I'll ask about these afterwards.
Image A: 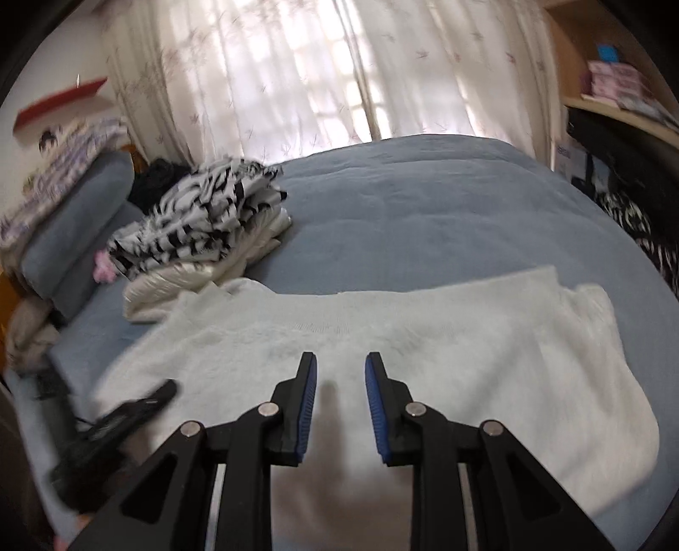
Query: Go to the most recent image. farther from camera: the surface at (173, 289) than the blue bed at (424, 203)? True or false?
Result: false
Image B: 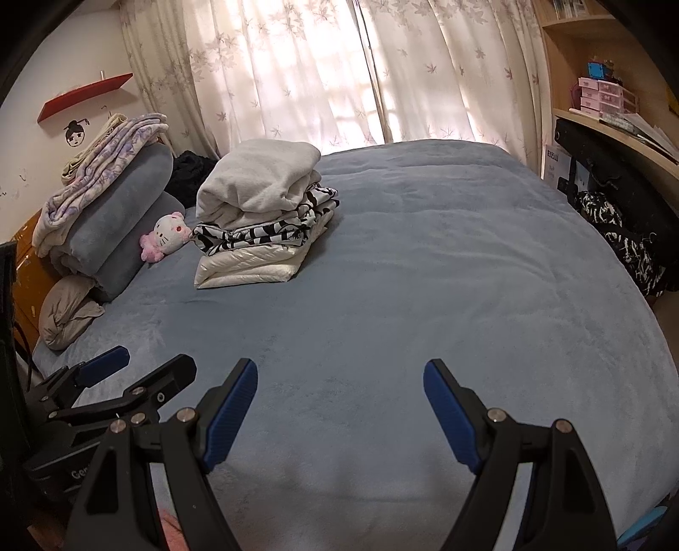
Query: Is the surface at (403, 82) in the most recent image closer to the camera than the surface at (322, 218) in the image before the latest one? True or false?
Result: false
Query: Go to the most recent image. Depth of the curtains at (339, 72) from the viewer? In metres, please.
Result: 0.911m
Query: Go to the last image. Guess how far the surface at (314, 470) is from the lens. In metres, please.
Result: 0.265m
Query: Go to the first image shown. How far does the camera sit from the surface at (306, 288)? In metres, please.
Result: 0.356m
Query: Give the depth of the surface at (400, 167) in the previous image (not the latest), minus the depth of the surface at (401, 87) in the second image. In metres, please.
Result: -0.265m
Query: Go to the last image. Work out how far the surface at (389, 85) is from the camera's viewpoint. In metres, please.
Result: 0.922m
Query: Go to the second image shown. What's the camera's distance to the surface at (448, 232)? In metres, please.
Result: 0.565m
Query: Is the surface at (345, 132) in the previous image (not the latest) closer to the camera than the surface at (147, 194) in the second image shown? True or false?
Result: false
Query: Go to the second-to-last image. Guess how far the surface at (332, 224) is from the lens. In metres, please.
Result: 0.481m
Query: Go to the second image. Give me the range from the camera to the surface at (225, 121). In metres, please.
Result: 1.145m
